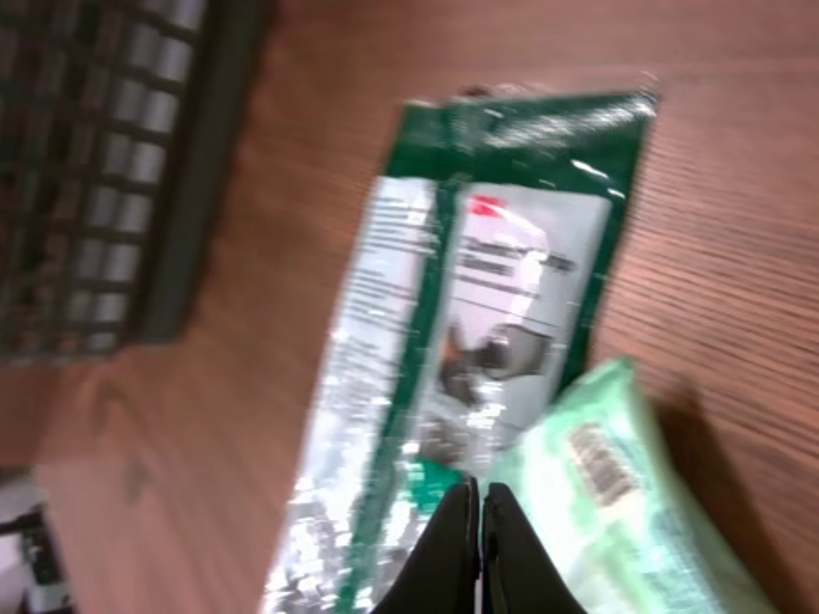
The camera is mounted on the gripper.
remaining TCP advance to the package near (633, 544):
35 mm
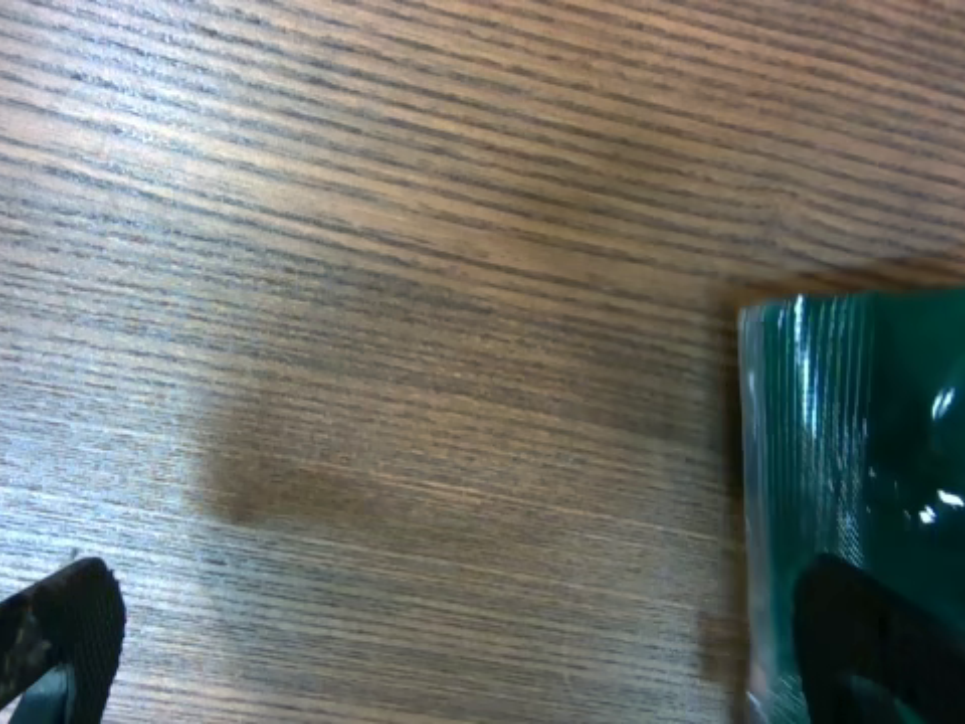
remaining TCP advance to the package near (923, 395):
23 mm
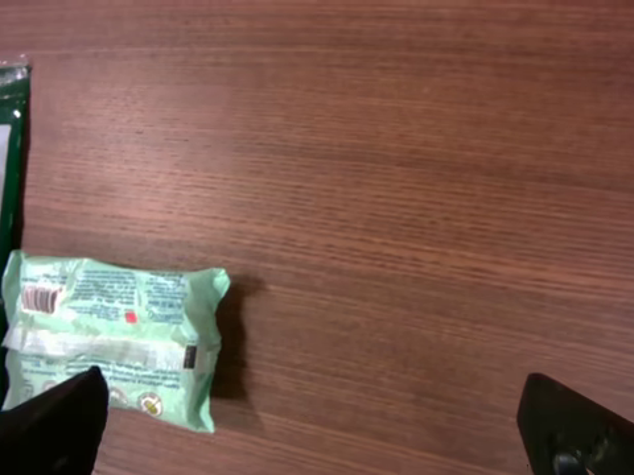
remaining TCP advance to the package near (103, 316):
103 mm
